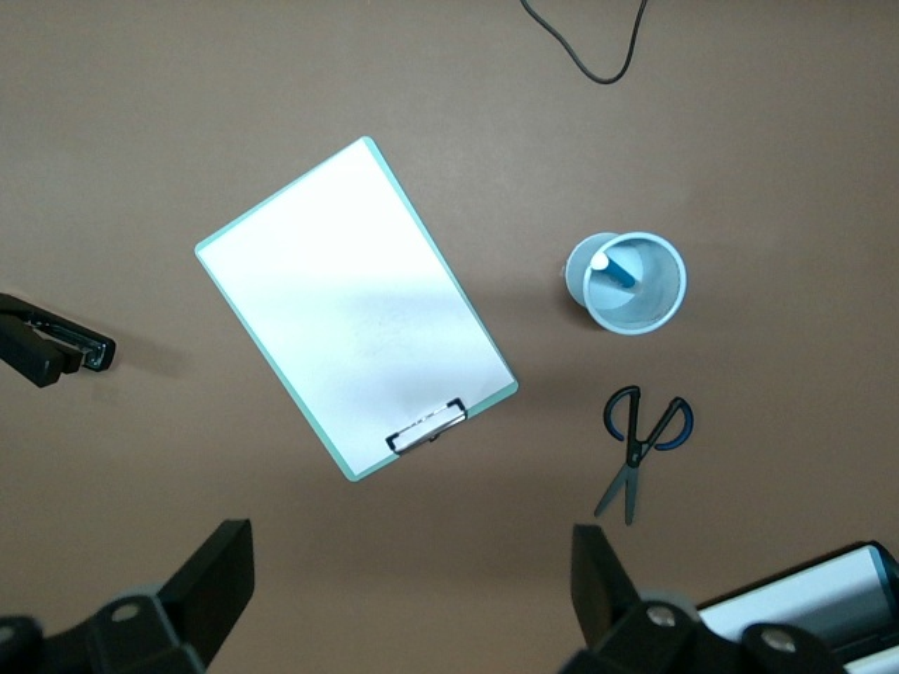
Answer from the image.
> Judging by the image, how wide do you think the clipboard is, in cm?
22.2 cm.
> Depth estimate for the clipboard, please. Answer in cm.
57.5 cm.
